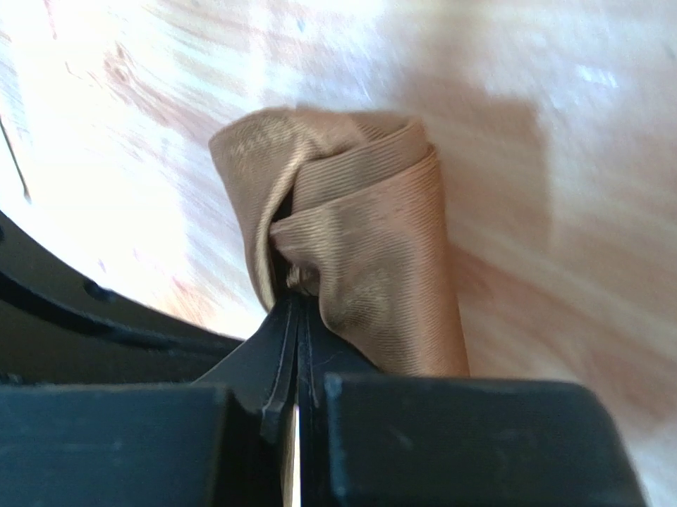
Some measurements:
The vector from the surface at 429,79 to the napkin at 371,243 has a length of 0.040 m.
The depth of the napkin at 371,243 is 0.110 m.
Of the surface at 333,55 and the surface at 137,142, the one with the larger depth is the surface at 137,142.
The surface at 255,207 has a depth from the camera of 0.132 m.
